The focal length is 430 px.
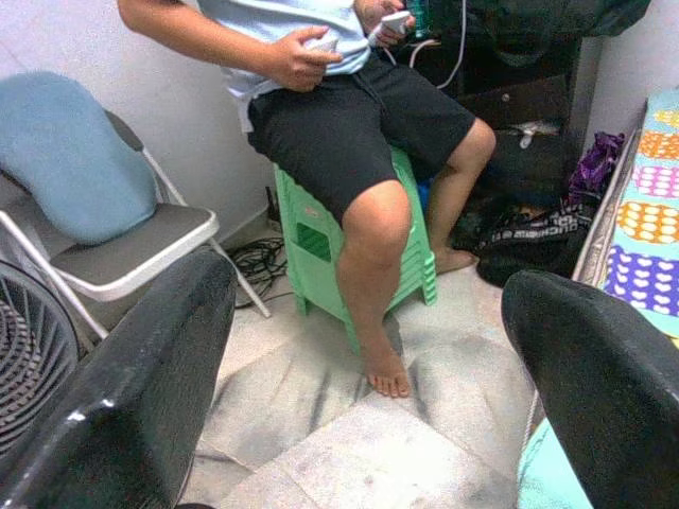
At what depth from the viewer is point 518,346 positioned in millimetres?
100

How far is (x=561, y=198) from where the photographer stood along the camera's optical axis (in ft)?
4.312

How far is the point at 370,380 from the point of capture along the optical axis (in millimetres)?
1065

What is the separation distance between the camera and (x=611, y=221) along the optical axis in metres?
0.821

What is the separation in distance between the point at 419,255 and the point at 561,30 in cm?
62.8

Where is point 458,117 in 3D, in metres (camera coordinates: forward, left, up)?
(1.021, -0.275, 0.329)

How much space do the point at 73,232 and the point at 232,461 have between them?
2.275 ft

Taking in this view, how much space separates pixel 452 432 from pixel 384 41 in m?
0.896

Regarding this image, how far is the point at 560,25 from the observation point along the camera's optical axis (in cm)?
100.5

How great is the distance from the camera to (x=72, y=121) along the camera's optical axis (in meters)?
1.089

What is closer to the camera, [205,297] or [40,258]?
[205,297]

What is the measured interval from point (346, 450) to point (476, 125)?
2.711ft

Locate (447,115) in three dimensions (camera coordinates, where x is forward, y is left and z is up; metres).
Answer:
(1.006, -0.243, 0.329)

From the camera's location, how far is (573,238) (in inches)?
44.68

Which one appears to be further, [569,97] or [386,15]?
[569,97]

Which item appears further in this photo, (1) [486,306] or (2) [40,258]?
(1) [486,306]

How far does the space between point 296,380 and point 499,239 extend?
0.711 m

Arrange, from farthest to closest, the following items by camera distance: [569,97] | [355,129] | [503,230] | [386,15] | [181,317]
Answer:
[503,230], [569,97], [386,15], [355,129], [181,317]

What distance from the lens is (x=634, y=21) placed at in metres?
0.994

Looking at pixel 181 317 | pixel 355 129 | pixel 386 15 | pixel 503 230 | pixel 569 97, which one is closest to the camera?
pixel 181 317

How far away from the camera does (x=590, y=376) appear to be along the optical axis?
72mm

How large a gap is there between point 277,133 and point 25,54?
747 mm

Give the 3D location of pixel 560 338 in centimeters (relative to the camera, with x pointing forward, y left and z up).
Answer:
(8.1, -4.1, -1.5)
